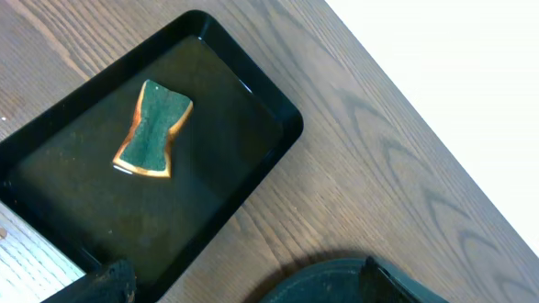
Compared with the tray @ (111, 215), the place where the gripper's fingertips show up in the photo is lower.
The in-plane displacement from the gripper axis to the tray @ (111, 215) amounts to 13 centimetres left and 10 centimetres down.
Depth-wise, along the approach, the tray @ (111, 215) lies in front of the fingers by 17 centimetres.
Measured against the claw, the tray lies left.
